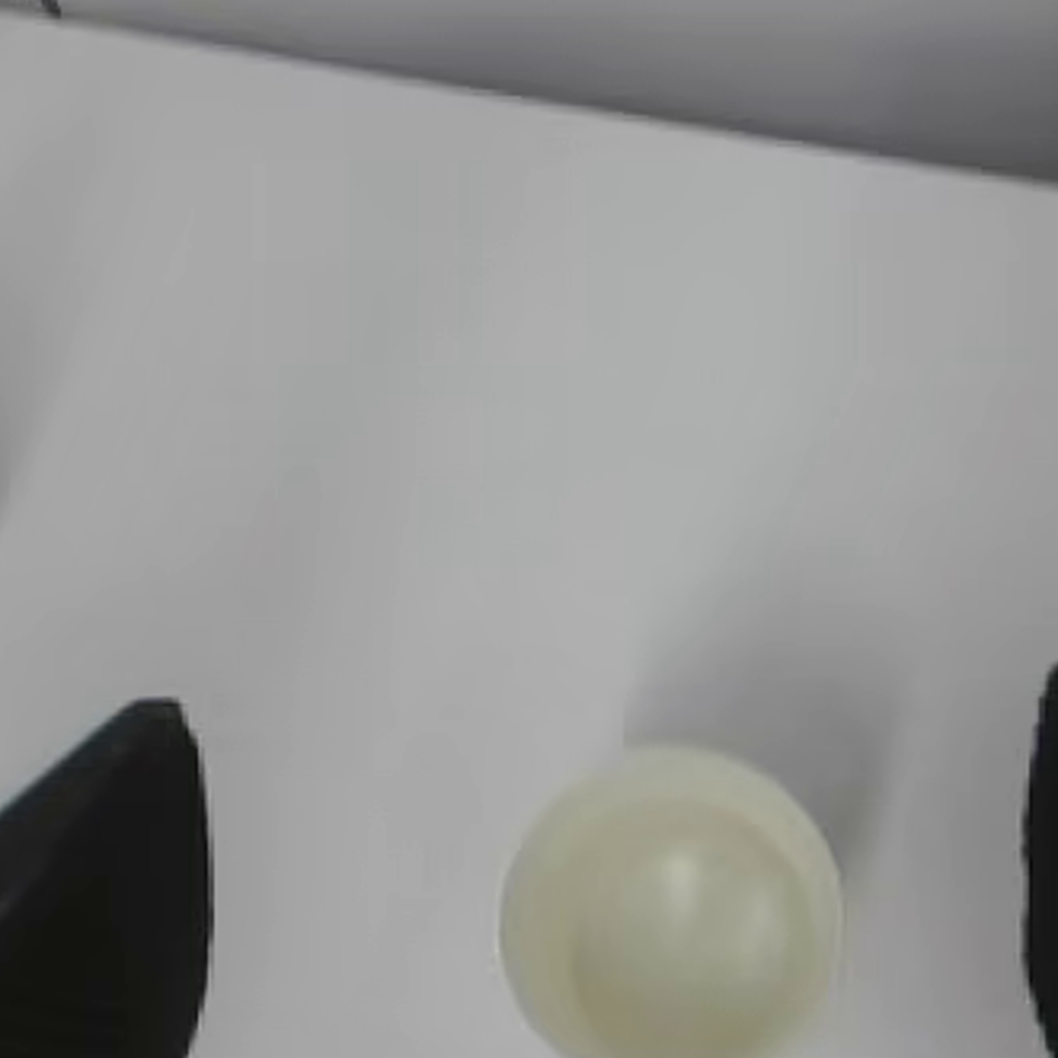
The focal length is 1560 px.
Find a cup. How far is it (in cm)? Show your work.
Location: (672, 918)
Opposite edges: (549, 1045), (793, 801)
Apparent size = sqrt((793 - 549)^2 + (1045 - 801)^2) = 345 px
Real size ≈ 7.5 cm
Depth = focal length * real size / apparent size = 1560 * 7.5 / 345 = 33.9 cm
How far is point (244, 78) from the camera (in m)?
0.567
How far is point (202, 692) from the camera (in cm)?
45.7
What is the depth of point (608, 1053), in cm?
33.3
